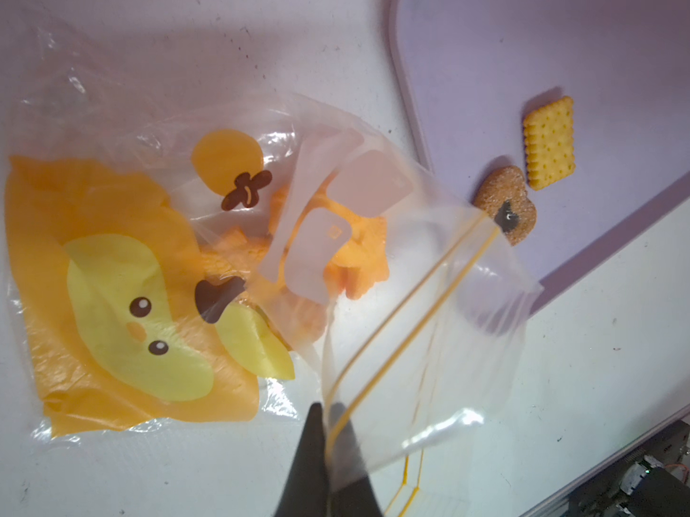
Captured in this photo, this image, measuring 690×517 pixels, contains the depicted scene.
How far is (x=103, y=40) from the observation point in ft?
0.367

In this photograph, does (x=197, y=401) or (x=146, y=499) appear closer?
(x=197, y=401)

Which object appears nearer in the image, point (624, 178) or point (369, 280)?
point (369, 280)

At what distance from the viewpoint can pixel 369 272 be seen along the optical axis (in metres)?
0.154

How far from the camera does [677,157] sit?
282 mm

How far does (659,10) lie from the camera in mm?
223

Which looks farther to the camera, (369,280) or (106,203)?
(369,280)

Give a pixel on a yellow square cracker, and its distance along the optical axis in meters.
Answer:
(550, 144), 0.211 meters

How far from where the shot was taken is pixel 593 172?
0.246 m

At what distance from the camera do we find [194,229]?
0.126 m

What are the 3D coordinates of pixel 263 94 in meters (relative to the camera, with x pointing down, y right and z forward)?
(-0.070, -0.037, 0.140)

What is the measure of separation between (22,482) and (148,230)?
0.142 m

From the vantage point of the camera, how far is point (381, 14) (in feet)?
0.493

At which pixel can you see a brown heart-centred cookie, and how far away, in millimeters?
(508, 205), 211 millimeters

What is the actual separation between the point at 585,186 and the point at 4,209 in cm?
34.0

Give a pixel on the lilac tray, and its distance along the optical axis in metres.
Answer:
(606, 38), 0.212 metres

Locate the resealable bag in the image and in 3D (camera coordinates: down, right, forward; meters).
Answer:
[144,279], at (0.007, -0.078, 0.119)

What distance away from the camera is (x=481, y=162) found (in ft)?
0.662

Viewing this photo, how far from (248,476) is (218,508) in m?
0.026

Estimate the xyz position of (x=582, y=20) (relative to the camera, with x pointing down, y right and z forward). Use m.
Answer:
(-0.138, 0.145, 0.200)

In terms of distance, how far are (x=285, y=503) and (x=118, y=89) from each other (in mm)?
144
